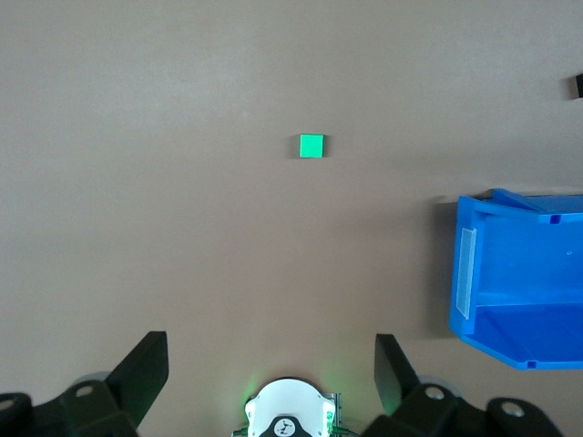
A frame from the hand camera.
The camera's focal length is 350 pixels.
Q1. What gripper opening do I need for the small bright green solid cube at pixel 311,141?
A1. Roughly 1.4 in.

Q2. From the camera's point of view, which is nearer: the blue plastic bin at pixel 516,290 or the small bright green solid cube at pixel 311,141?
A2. The small bright green solid cube is the nearer one.

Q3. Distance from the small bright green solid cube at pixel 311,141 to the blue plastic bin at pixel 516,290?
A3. About 18.3 in.

